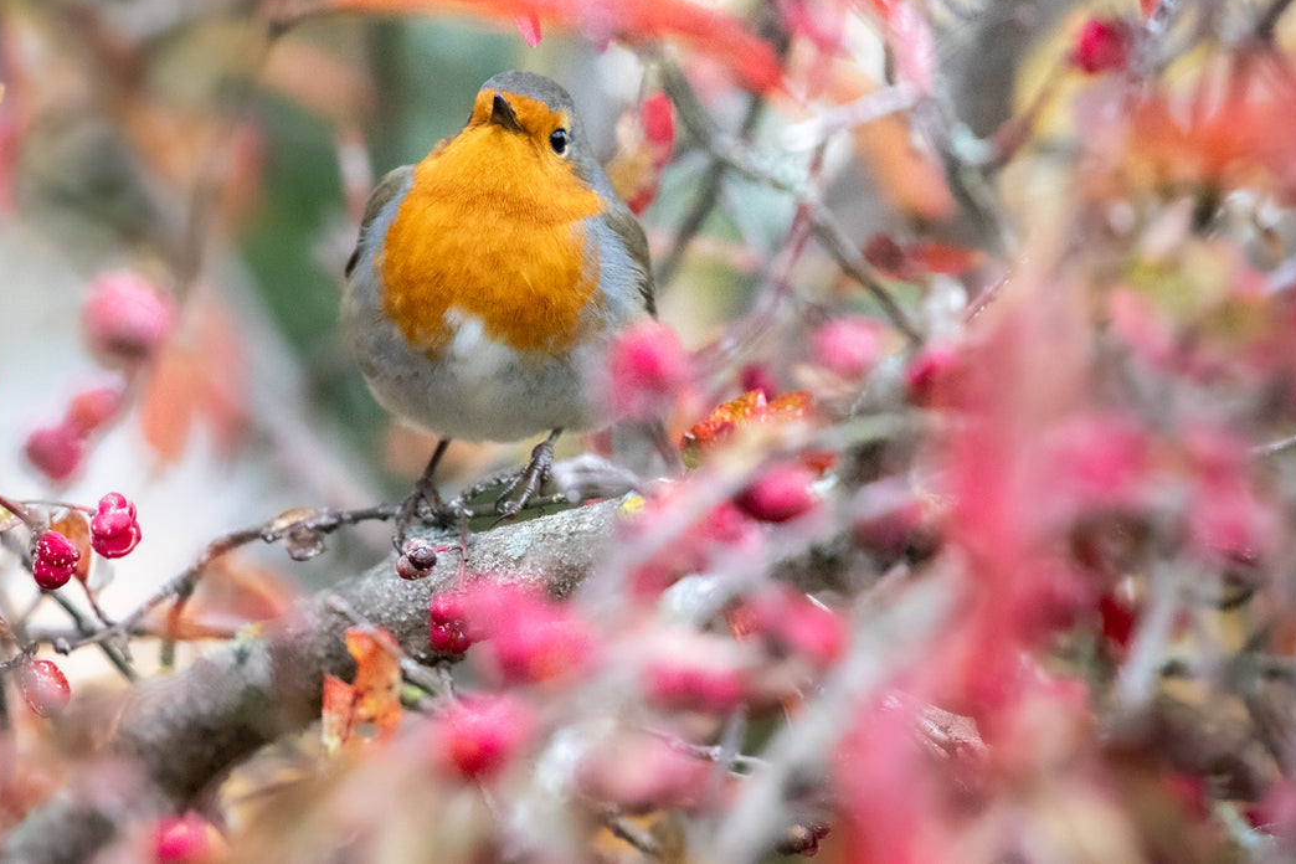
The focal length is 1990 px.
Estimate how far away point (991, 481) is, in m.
0.245
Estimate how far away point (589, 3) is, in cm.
34.8
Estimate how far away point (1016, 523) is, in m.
0.244
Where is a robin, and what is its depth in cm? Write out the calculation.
Position in the image: (495, 283)
Edge pixels: (399, 538), (535, 75)
Span in the image = sqrt((535 - 399)^2 + (538 - 75)^2) = 483 px
Actual span ≈ 11.6 cm
Distance from the camera = focal length * actual span / span in the image = 1990 * 11.6 / 483 = 47.8 cm
